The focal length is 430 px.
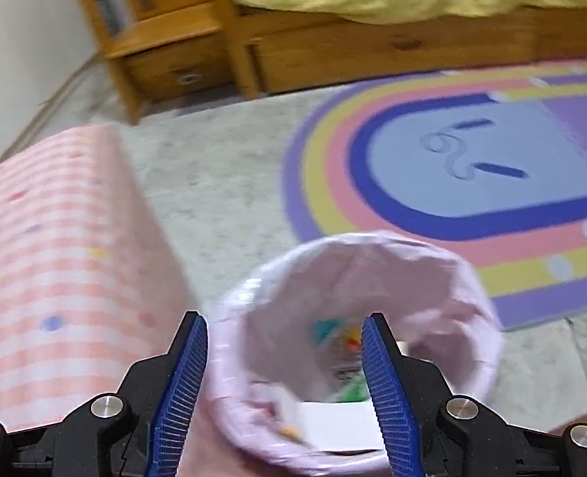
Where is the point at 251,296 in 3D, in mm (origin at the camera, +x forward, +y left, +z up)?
(440, 44, -61)

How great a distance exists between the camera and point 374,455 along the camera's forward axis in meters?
0.300

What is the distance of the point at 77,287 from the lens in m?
0.299

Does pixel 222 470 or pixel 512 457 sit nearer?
pixel 512 457

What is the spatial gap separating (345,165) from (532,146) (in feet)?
1.557

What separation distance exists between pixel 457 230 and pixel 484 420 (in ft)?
2.543

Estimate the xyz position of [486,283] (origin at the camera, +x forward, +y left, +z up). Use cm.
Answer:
(69.7, -33.7, -8.1)

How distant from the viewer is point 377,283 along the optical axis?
0.494 meters

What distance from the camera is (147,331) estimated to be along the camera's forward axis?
0.322 meters

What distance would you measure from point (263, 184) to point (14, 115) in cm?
129.1

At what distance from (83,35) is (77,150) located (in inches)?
82.09

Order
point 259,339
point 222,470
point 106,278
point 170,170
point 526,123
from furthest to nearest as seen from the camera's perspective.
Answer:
point 170,170, point 526,123, point 259,339, point 106,278, point 222,470

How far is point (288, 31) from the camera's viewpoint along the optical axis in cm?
118.2

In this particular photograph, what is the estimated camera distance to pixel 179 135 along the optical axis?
129.1cm

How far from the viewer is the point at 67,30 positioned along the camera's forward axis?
6.164 ft

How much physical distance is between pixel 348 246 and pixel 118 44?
127.0cm

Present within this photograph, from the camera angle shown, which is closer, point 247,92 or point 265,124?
point 265,124

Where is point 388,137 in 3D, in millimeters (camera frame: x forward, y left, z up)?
(1050, -241, 254)

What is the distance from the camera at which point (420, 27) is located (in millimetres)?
1150

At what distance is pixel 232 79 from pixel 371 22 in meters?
0.546

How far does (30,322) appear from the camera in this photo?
26.5cm

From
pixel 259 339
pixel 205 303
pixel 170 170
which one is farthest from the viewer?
pixel 170 170

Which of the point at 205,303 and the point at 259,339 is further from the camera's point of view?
the point at 205,303
